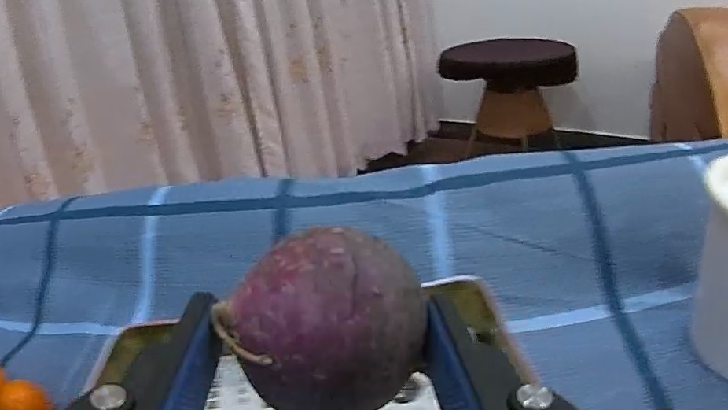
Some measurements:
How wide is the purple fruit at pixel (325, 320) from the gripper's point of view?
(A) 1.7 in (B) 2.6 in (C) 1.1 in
(A) 1.7 in
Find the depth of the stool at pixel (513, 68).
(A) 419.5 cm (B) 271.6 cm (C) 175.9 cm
(C) 175.9 cm
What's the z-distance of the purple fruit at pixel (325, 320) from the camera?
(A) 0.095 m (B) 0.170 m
(A) 0.095 m
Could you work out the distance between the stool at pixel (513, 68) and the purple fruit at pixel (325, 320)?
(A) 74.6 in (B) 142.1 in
(A) 74.6 in
